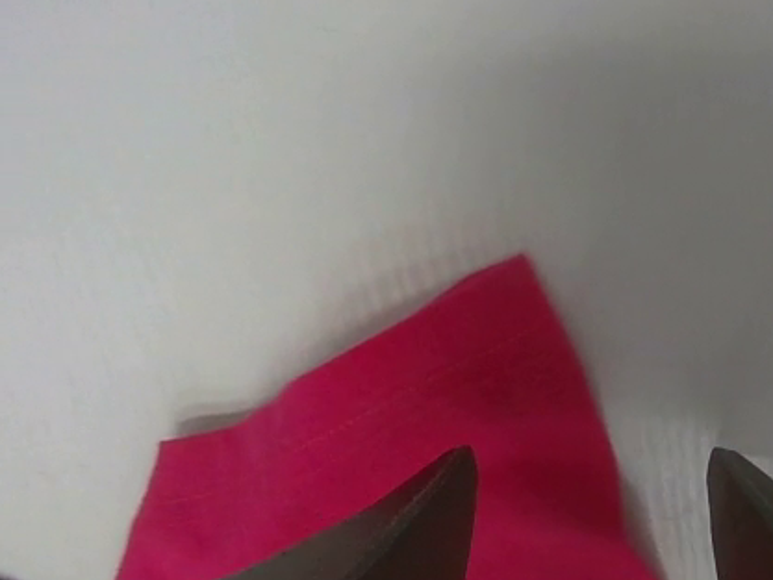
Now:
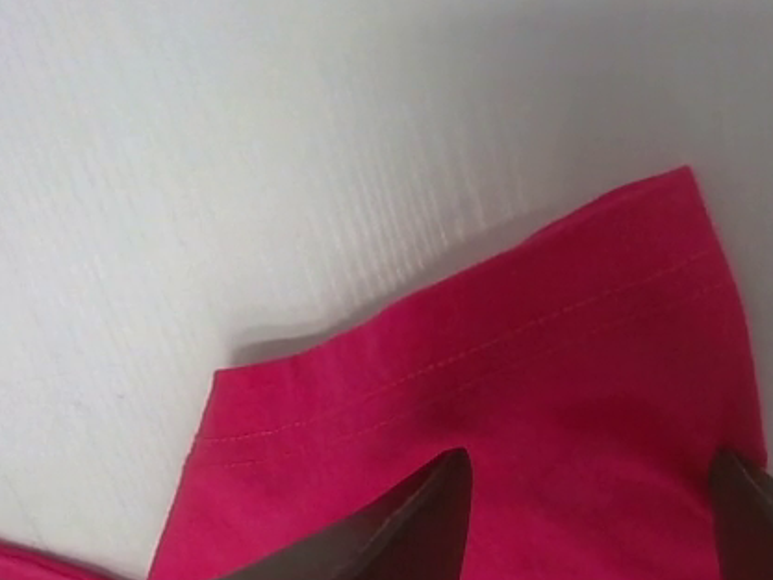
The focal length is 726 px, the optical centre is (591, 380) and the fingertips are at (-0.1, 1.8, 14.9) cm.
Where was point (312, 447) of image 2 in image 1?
[237, 506]
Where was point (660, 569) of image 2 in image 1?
out of view
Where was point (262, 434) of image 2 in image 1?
[196, 497]
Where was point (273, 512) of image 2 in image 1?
[203, 566]
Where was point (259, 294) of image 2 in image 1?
[198, 374]
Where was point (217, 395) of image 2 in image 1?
[161, 463]
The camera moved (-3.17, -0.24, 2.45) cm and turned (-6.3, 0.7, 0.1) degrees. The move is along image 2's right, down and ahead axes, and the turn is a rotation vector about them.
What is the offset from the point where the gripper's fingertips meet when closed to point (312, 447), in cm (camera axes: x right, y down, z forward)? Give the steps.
Same point in image 1: (237, 506)
Lens distortion: small
Corrected for the turn = (237, 506) rotated by (6.3, -0.7, -0.1) degrees = (231, 426)
Disparity in x = 231 - 312 = -81 px
Pixels from centre = 231 - 591 = -360 px
Depth = (focal length · move right - pixels from centre · move ahead) / disparity = (726 · (-3.17) - (-360) · 2.45) / (-81) = (-2301.42 - (-882)) / (-81) = -1419.42 / (-81) = 17.5 cm
Right of the camera = (x - centre x) · depth / focal length = (312 - 591) · 17.5 / 726 = -6.7 cm
Down from the camera = (y - centre y) · depth / focal length = (447 - 380) · 17.5 / 726 = 1.6 cm
Offset = (right, down, depth) - fingertips = (-6.7, 1.6, 17.5) - (-0.1, 1.8, 14.9) = (-6.6, -0.2, 2.6) cm
Would closing now pinch that exact spot? no
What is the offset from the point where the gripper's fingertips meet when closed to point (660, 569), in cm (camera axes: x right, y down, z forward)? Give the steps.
Same point in image 1: out of view, so can't triangulate
Depth ≈ 16.7 cm
Right of the camera = (x - centre x) · depth / focal length = (660 - 591) · 16.7 / 726 = 1.6 cm
Down from the camera = (y - centre y) · depth / focal length = (569 - 380) · 16.7 / 726 = 4.3 cm
Offset = (right, down, depth) - fingertips = (1.6, 4.3, 16.7) - (-0.1, 1.8, 14.9) = (1.7, 2.5, 1.8) cm
Would closing now pinch that exact spot? no
